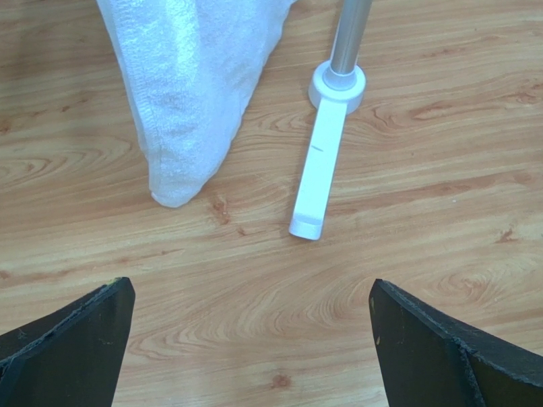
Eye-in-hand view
- fingers to the white towel near [195, 36] forward along the gripper's axis: 17 cm
- the white towel near [195, 36] horizontal offset from tool tip: Left: 3 cm
